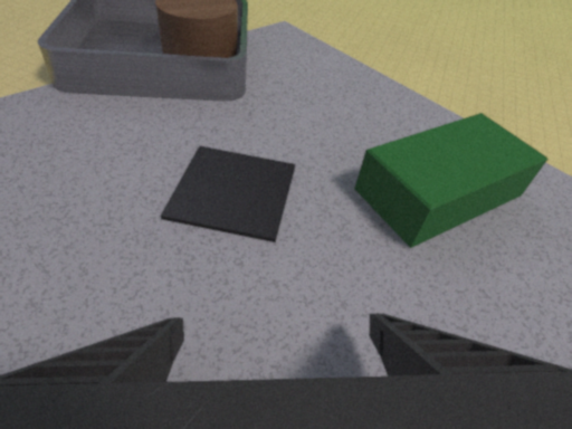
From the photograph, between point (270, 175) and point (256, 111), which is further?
point (256, 111)

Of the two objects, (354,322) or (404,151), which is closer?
(354,322)

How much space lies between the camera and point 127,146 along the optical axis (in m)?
0.22

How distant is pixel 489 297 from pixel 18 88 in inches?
11.47

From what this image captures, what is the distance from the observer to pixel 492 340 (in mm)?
161

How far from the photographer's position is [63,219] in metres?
0.18

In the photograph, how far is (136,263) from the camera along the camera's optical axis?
17.1 cm

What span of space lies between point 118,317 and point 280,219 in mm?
81

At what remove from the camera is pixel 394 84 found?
0.30 meters

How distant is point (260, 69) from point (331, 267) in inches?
7.04

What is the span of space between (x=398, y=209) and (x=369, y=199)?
0.068 ft

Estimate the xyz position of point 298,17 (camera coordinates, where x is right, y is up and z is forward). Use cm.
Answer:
(1.2, 18.2, 36.9)

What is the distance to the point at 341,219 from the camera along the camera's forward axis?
19.9cm

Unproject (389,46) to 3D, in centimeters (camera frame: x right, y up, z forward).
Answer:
(8.9, 14.5, 34.4)

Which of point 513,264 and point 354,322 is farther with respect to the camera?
point 513,264

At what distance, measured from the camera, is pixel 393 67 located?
318 millimetres

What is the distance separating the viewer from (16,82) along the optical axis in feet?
0.84
